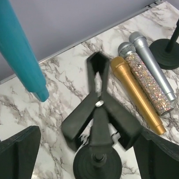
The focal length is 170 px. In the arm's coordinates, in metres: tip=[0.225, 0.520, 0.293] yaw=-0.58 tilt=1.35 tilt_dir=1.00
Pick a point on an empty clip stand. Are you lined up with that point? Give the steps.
Empty clip stand: pixel (97, 169)
Spot straight below the gripper: (85, 129)
Offset right in the image ≈ 0.013 m
Offset up in the image ≈ 0.000 m
Image right, in the arm's axes = (cos(yaw), sin(yaw)) = (cos(-0.58), sin(-0.58)) = (0.836, -0.548)
Image up, in the arm's axes = (-sin(yaw), cos(yaw)) = (0.548, 0.836)
Move = offset right * image right + offset up * image up = 0.013 * (0.836, -0.548) + 0.000 * (0.548, 0.836) = (0.011, -0.007) m
Goal = tip + move = (0.225, 0.520) + (0.011, -0.007) = (0.236, 0.513) m
Length of the move = sqrt(0.011^2 + (-0.007)^2) = 0.013 m
Lined up (within 0.02 m)? 0.013 < 0.02, so yes
